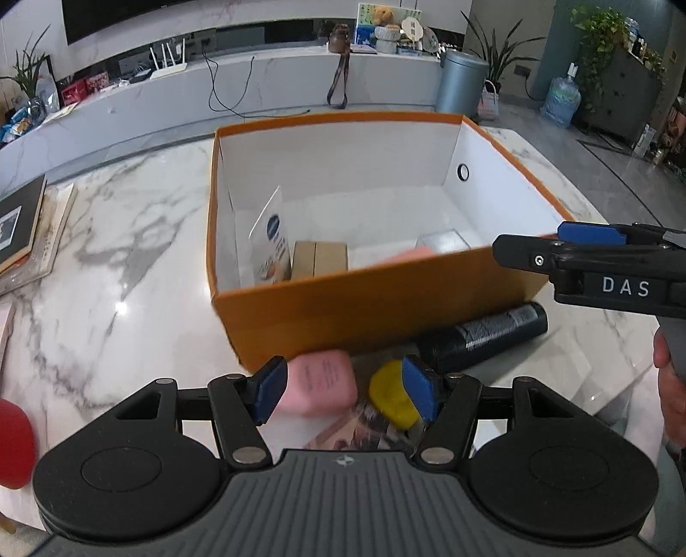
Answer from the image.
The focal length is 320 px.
<question>farther from camera: the point at (593,108) than the orange box at pixel (365,309)? True or false?</question>
<answer>True</answer>
<question>For the log: distance between the point at (527,389) and the pink case at pixel (319,387), in mm?</question>
<answer>About 144 millimetres</answer>
<question>How far off is the pink case at pixel (319,387) from whoever took this picture, in mm?</question>
<answer>About 204 millimetres</answer>
<question>Depth reading at the point at (569,287), in mm?</question>
<answer>About 117 millimetres</answer>
<question>Please estimate how far the orange box at pixel (365,309) lies from the point at (364,38). [mm]</question>
<answer>About 1870 millimetres</answer>
<question>Can you tell how far the point at (143,79) is from the camera, in mm?</question>
<answer>About 1122 millimetres</answer>
